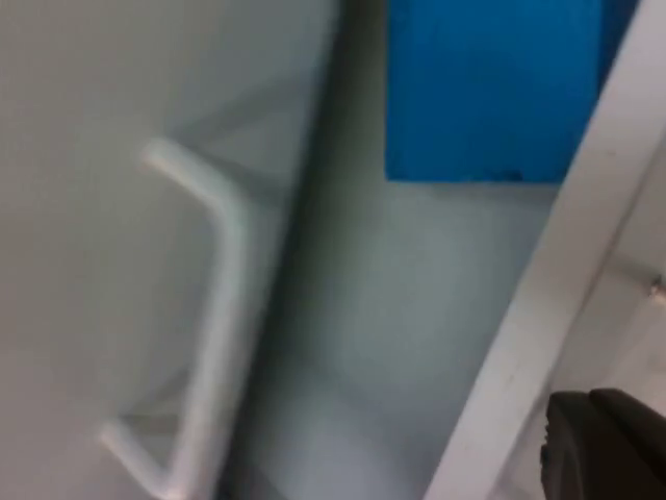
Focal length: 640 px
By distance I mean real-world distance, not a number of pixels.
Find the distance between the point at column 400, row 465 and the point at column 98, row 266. approximately 14.1 centimeters
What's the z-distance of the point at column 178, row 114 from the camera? approximately 12.9 centimeters
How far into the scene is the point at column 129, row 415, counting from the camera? approximately 14.6 centimeters
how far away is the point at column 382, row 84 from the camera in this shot approximately 21.3 centimeters
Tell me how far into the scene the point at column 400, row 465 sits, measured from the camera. approximately 22.7 centimeters
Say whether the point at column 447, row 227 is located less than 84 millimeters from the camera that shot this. no
